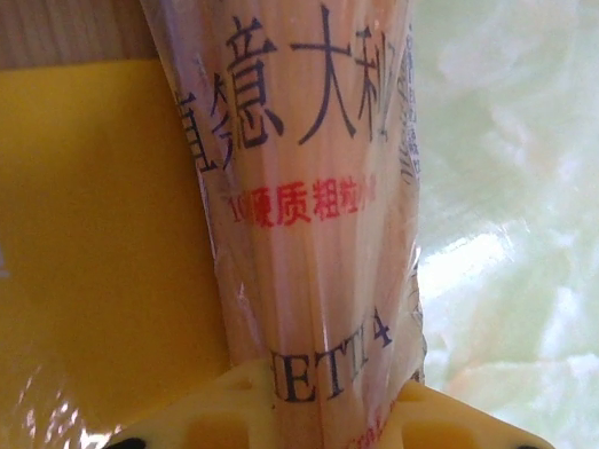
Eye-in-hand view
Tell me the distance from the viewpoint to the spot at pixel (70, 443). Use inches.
approx. 4.1 inches
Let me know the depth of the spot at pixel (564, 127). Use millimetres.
approx. 130 millimetres
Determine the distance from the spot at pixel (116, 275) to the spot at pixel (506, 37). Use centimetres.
approx. 12.0 centimetres
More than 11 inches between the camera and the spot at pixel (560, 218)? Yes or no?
no
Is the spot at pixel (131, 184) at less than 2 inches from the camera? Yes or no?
no
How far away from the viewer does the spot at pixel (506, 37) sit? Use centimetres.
approx. 12.3 centimetres
